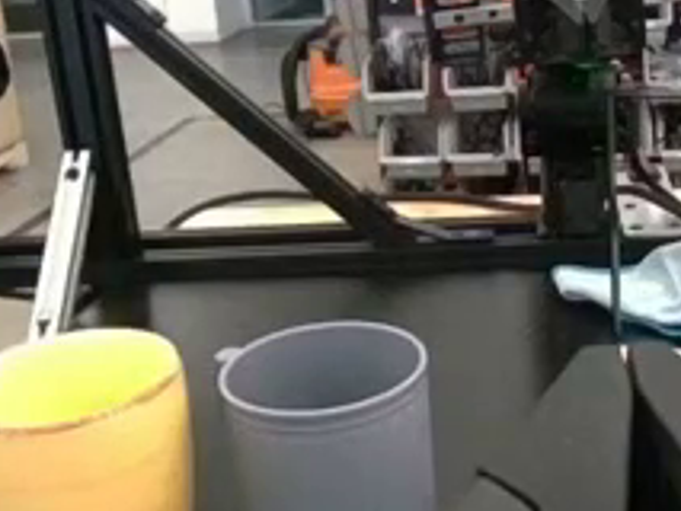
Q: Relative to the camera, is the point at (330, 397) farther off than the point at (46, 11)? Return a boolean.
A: false
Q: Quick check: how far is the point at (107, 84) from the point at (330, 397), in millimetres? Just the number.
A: 401
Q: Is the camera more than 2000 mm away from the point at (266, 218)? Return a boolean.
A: false
